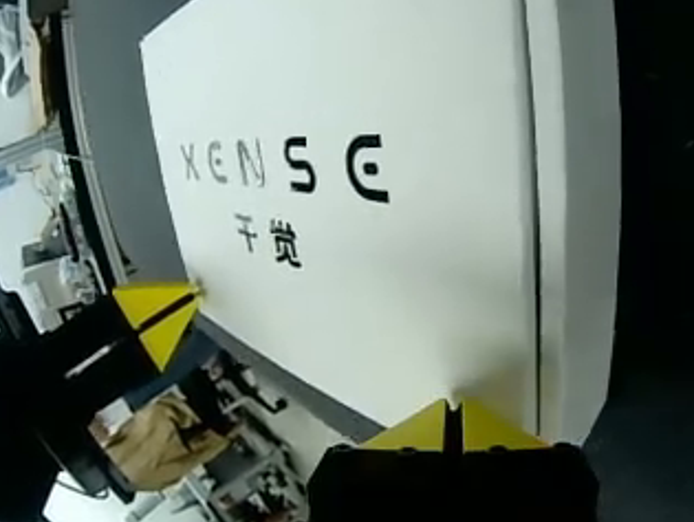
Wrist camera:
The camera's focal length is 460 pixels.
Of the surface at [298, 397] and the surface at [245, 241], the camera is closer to the surface at [245, 241].
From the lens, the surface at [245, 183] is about 144 millimetres away.
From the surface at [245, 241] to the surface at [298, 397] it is 176 millimetres.
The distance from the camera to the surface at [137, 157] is 402 millimetres.
